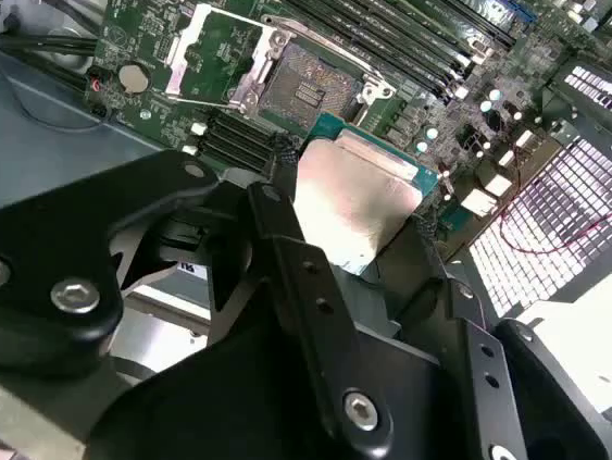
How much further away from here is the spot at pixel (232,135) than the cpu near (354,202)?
18.1 cm
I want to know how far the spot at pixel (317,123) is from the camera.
13.5 cm
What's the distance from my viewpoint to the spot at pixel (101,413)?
5.9 cm
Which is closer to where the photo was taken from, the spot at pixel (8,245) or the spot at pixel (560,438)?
The spot at pixel (8,245)
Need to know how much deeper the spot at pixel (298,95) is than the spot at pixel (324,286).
22.3 cm
